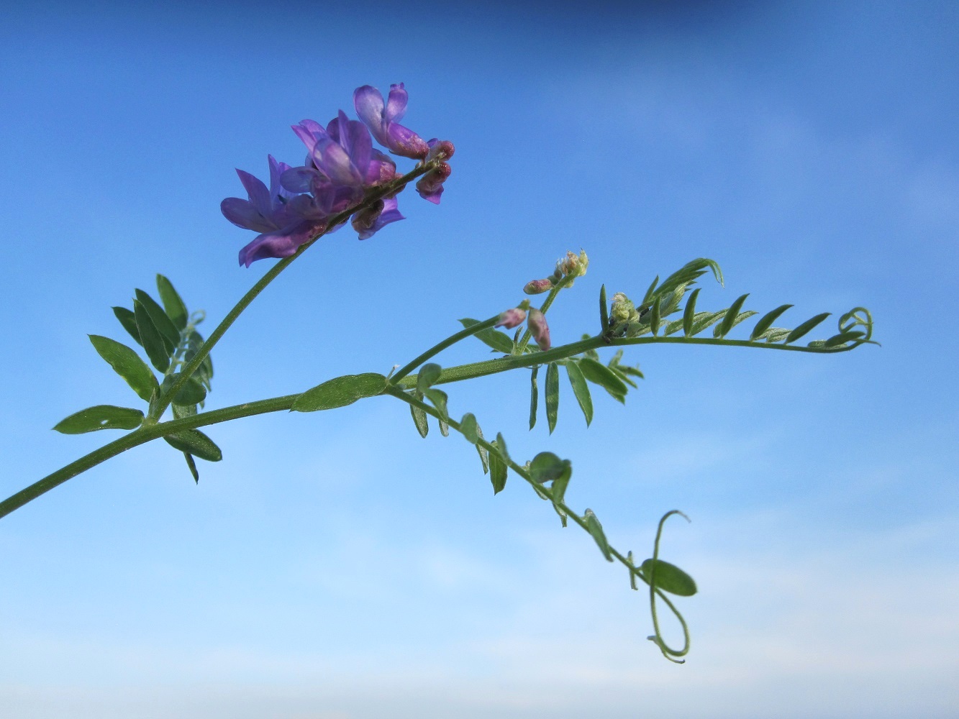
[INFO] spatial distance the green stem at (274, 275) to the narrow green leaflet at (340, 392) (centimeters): 2.5
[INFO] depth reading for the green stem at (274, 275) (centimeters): 21.8
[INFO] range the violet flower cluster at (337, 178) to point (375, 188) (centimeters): 0.9
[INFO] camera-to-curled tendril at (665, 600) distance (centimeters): 20.2
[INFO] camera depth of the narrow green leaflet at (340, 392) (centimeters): 21.9
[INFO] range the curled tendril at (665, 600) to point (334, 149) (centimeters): 10.0
